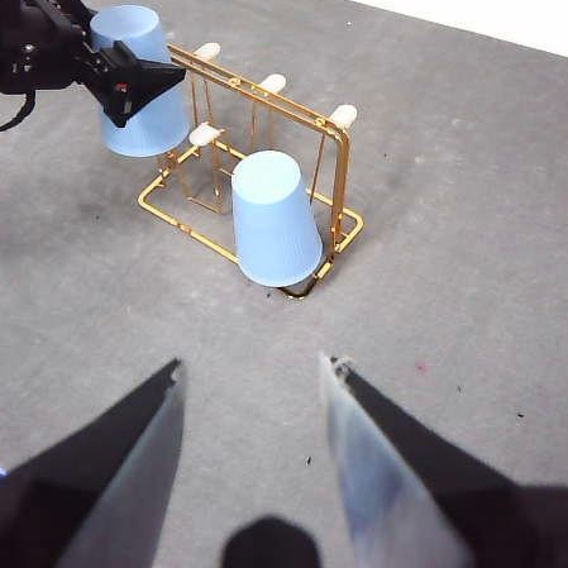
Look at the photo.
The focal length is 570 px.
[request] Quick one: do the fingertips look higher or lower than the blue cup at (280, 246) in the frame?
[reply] lower
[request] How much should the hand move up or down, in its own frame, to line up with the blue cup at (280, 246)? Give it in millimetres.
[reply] 83 down
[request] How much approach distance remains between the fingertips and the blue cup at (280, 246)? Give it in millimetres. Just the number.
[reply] 323
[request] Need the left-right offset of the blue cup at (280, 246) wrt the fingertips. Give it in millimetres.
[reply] 15 to the right
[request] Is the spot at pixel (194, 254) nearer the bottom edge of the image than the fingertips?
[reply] no
